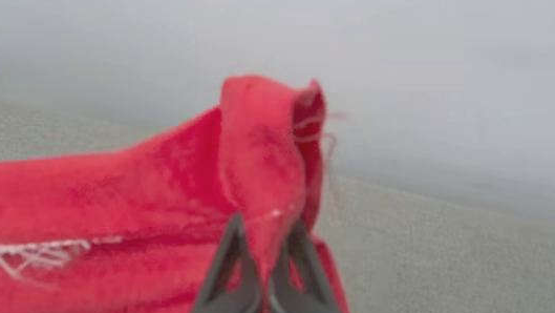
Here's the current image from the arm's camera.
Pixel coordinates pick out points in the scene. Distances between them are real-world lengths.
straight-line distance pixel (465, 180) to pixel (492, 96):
12.0 centimetres
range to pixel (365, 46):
49.3 centimetres
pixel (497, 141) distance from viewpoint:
53.6 centimetres
